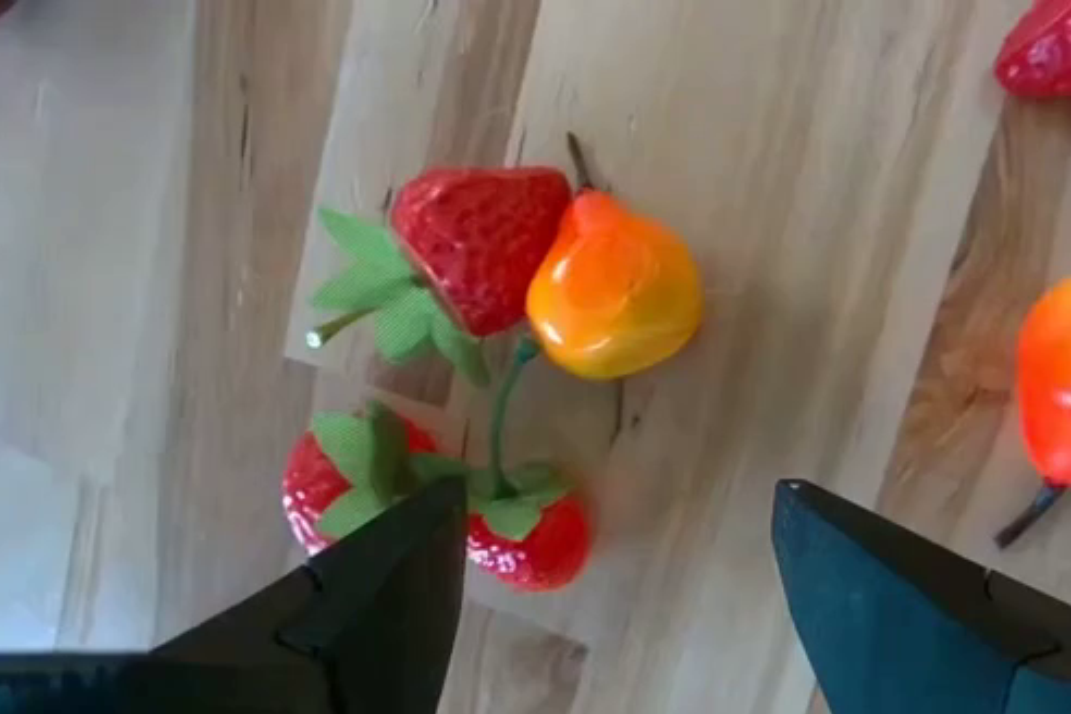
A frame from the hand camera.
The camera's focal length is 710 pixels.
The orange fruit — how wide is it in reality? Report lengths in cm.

2.8 centimetres

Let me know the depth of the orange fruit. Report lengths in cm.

11.3 centimetres

